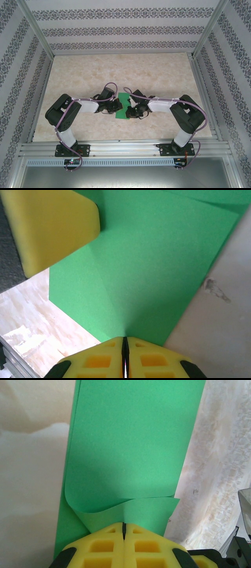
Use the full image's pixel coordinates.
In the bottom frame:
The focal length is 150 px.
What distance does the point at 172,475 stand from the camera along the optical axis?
0.121 metres

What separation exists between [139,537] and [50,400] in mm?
67

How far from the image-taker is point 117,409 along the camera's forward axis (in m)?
0.071

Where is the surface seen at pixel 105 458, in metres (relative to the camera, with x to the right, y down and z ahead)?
(-0.008, -0.008, 0.074)

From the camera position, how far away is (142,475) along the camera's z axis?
0.315 feet

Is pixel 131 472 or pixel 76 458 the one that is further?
pixel 131 472

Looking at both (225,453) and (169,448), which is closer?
(169,448)

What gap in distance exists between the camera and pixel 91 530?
0.079 meters

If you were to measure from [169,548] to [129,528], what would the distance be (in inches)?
0.99

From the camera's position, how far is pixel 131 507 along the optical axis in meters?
0.096

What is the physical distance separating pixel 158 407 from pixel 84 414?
0.048 metres

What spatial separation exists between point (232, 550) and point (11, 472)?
17.7 cm

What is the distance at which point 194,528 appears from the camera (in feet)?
0.665

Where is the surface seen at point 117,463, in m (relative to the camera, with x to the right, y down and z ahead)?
(-0.003, -0.006, 0.080)

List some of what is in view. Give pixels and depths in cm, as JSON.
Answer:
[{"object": "paper", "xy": [133, 450], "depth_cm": 8.5}]

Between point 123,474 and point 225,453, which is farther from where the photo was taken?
point 225,453

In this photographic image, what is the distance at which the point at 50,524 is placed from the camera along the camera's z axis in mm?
63

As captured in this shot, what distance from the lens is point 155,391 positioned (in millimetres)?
84
